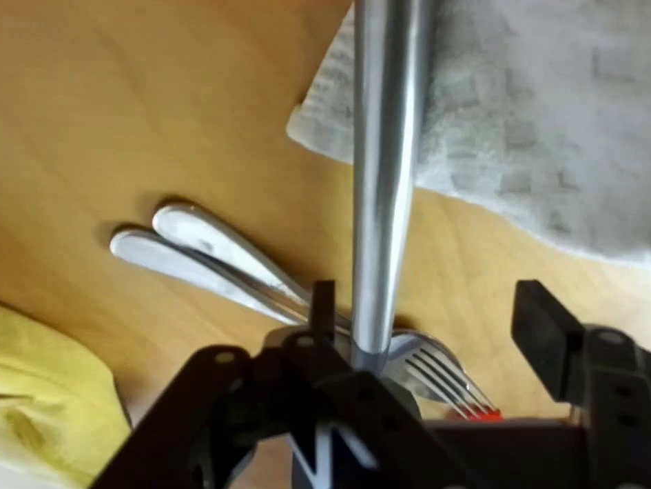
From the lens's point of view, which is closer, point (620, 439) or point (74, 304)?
point (620, 439)

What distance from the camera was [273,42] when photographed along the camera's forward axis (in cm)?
15.4

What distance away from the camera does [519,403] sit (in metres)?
0.332

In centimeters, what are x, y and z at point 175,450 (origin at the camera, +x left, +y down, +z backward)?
(2.6, 3.5, -8.7)

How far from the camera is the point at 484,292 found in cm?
24.6

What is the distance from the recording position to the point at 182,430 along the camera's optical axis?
92 mm

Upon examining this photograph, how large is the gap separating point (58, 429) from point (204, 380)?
19.1cm

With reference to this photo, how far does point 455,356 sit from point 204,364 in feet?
0.672

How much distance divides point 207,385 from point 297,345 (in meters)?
0.024

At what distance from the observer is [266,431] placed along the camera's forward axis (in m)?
0.118

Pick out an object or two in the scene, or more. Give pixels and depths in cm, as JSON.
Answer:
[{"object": "spatula", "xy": [383, 181], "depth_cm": 15.2}]

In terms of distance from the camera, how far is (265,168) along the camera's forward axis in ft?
0.619

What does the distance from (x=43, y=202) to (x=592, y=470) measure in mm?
199

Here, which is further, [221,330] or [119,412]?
[119,412]

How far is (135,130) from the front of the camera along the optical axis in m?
0.175

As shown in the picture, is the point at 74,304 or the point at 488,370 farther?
the point at 488,370

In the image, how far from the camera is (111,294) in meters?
0.237

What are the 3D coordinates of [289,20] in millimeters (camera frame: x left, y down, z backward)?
(10, -66, -149)
